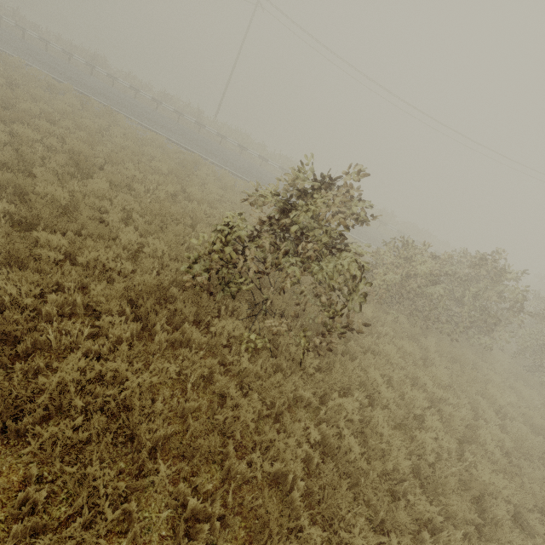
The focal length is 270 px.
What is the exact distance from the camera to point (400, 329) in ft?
28.9

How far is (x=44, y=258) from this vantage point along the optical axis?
4.65 meters

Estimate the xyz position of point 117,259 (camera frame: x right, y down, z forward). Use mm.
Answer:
(-3381, -289, 5961)

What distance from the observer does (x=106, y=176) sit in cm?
838

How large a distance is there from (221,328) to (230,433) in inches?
74.1

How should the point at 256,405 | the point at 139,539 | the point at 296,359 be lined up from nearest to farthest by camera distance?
the point at 139,539
the point at 256,405
the point at 296,359

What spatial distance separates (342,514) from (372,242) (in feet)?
56.4

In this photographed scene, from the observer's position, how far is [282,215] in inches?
200

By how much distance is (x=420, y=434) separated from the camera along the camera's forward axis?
5293 mm

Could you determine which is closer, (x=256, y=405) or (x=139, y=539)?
(x=139, y=539)

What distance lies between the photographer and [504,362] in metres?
10.4

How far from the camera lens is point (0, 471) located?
9.07ft

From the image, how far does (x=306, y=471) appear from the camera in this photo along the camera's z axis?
4176 mm

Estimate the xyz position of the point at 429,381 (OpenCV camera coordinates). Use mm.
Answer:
(3955, 2754, 6859)

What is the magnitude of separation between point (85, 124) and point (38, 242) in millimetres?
8562

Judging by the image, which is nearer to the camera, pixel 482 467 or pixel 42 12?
pixel 482 467

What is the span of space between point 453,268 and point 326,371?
6.92 m

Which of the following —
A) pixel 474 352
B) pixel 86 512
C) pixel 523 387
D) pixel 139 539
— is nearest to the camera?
pixel 86 512

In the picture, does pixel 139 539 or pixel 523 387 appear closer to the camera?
pixel 139 539

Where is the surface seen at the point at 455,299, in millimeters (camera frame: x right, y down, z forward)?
(7169, 1053, 10695)
